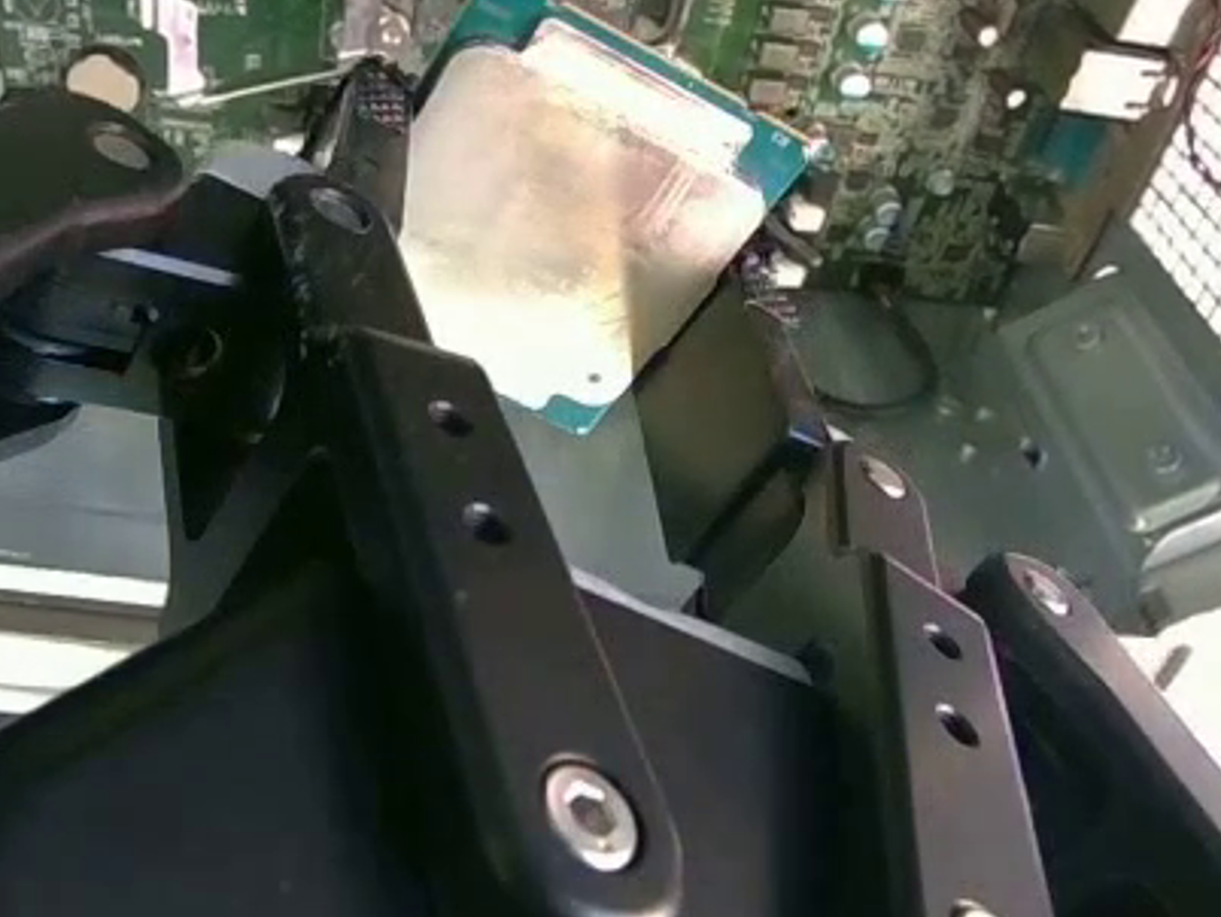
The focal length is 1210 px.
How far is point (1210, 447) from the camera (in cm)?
26.1
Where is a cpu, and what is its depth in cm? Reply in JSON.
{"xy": [566, 220], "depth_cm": 14.3}
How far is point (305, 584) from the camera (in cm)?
7.7
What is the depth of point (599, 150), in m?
0.14
